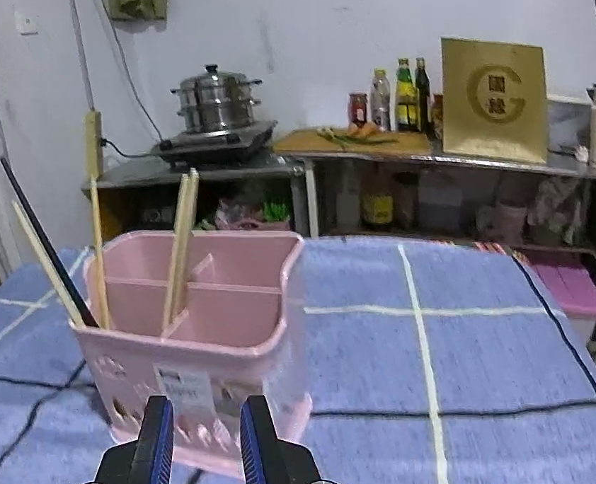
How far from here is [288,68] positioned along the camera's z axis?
5.049 ft

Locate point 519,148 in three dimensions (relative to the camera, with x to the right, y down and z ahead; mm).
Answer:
(605, -261, 1048)

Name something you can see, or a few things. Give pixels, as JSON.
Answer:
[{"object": "dark chopstick", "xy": [44, 244]}]

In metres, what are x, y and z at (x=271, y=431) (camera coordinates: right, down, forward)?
(-0.005, 0.045, 0.096)

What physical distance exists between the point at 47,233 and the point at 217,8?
3.451 feet

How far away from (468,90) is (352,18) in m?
0.61

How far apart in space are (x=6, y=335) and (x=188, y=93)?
1.07 metres

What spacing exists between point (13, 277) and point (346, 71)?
1.30 metres

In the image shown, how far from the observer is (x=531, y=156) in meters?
1.04

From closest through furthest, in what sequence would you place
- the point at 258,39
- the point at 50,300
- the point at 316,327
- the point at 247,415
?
the point at 247,415 < the point at 316,327 < the point at 50,300 < the point at 258,39

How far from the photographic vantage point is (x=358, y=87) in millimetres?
1508

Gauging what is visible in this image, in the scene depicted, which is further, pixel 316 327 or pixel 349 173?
pixel 349 173

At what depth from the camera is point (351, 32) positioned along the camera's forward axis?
1438 mm

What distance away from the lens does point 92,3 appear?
130.2 centimetres

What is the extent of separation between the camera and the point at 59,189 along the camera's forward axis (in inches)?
47.96

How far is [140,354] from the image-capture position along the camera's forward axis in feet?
0.81

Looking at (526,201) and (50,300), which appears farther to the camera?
(526,201)

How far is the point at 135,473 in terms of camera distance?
0.247ft
